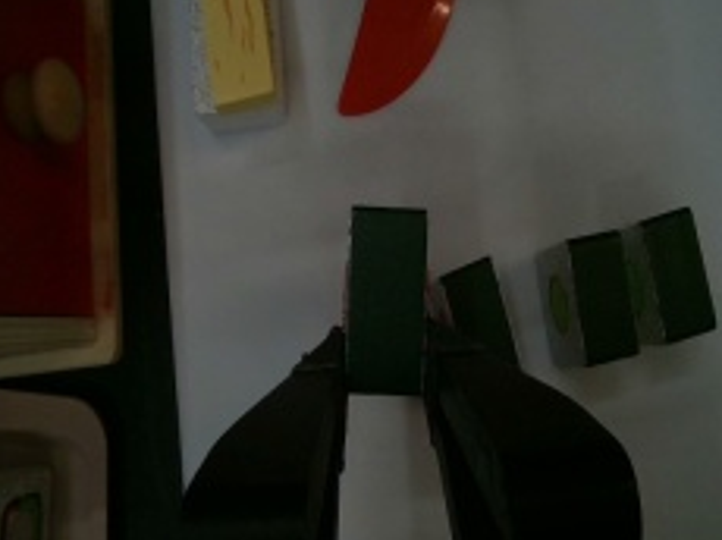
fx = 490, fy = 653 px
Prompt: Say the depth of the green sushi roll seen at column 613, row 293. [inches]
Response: around 7.3 inches

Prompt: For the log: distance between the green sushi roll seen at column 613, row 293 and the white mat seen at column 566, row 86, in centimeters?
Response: around 8.0 centimeters

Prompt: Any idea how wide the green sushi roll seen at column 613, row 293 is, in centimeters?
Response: around 3.5 centimeters

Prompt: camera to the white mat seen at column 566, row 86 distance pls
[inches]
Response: around 8.8 inches

